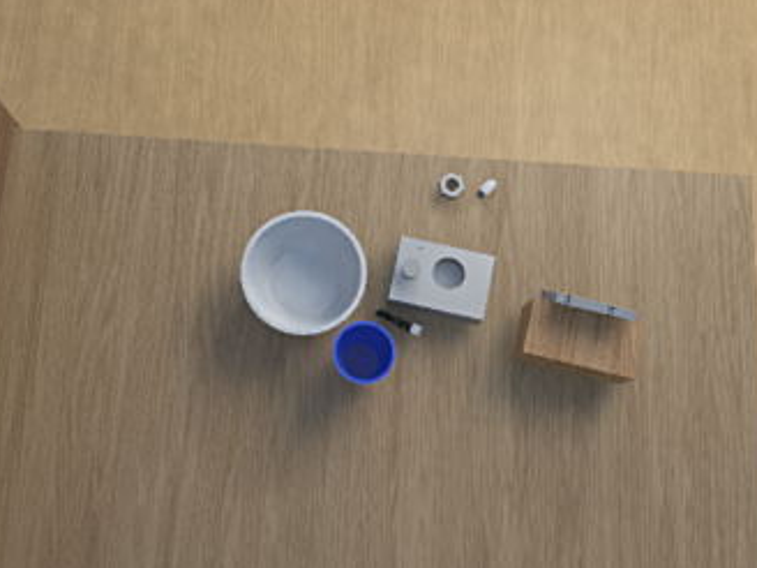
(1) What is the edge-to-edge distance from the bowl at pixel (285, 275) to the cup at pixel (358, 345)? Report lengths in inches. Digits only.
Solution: 0.4
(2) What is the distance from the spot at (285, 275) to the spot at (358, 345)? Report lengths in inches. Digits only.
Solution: 4.5
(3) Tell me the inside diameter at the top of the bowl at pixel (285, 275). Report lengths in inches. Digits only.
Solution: 5.0
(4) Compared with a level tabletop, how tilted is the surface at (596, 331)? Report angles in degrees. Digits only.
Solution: 0
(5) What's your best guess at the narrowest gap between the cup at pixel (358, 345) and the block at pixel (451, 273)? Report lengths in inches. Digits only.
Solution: 1.7
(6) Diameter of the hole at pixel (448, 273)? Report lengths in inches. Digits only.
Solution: 1.4
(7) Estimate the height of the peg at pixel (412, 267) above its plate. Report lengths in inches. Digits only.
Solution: 0.6
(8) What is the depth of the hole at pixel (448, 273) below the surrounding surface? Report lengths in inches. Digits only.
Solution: 0.8
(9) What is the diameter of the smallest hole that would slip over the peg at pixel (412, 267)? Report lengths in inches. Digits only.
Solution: 0.8
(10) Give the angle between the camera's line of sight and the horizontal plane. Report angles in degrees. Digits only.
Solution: 78
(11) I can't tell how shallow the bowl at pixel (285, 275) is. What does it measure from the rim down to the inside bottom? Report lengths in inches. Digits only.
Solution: 2.5
